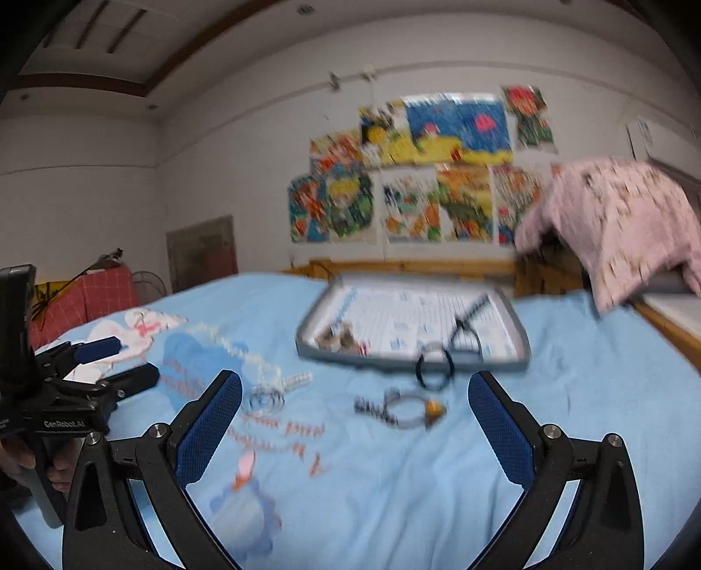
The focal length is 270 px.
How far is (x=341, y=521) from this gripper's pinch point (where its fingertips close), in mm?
126

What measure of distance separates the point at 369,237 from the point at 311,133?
0.696m

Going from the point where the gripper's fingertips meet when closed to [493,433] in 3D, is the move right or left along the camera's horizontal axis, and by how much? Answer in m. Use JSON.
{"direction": "right", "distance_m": 0.049}

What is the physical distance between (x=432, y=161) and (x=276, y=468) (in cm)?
131.3

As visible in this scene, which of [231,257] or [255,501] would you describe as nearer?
[255,501]

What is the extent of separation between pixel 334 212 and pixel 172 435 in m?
1.403

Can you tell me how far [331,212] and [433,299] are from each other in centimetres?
99.8

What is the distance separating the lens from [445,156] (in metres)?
1.107

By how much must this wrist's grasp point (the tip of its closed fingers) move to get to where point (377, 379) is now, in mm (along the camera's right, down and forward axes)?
(33, 77, 229)

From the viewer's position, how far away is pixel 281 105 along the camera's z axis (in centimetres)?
132.7

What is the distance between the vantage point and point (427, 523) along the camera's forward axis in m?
0.140

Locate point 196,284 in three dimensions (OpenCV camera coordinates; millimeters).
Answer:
(-1275, -99, 1939)

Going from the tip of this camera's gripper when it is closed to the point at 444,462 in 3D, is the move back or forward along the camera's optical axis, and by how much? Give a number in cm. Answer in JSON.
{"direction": "forward", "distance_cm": 6.9}

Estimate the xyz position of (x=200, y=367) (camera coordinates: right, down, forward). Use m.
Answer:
(-0.221, 0.103, 0.339)

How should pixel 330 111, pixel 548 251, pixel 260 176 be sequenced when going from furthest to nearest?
pixel 260 176
pixel 330 111
pixel 548 251

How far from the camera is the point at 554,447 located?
0.167 feet

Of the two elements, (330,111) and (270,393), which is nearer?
(270,393)

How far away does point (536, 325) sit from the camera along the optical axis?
15.78 inches

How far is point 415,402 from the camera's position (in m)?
0.299

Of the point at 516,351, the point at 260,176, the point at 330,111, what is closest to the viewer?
the point at 516,351

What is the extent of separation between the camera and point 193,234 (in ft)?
5.988

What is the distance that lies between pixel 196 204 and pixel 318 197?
1104mm

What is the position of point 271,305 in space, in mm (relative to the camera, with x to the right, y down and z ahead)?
(-157, 17, 506)

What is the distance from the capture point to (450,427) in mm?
242

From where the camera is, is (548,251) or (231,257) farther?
(231,257)

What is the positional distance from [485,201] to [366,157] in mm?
624

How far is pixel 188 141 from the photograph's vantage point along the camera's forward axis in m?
1.671
